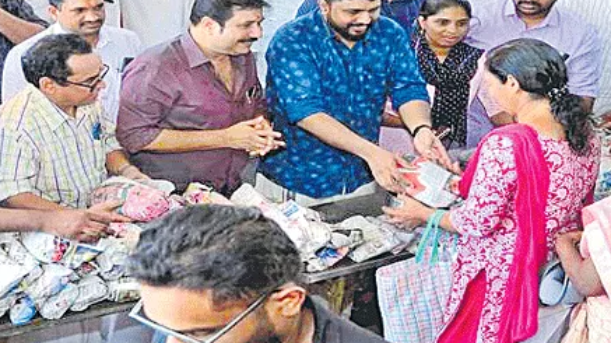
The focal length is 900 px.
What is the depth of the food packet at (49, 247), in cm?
233.2
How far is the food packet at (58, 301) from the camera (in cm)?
225.2
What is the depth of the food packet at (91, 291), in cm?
230.7
